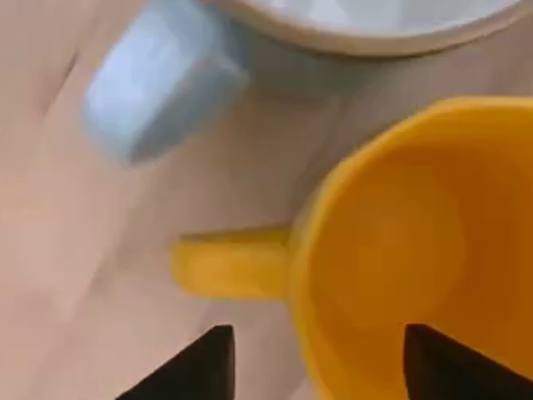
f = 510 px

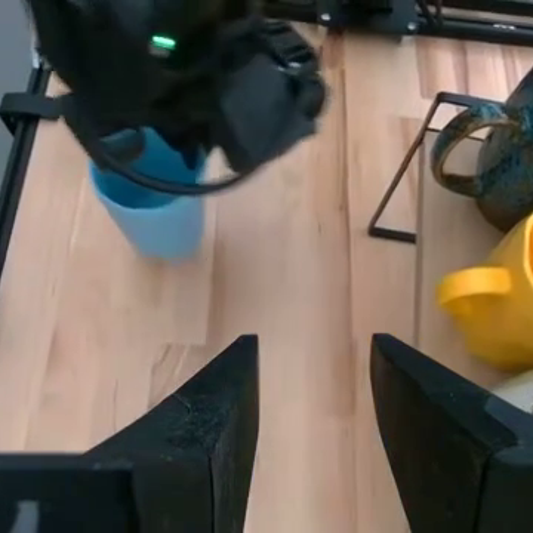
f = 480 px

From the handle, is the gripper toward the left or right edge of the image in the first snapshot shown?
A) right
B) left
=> A)
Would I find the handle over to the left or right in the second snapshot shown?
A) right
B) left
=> A)
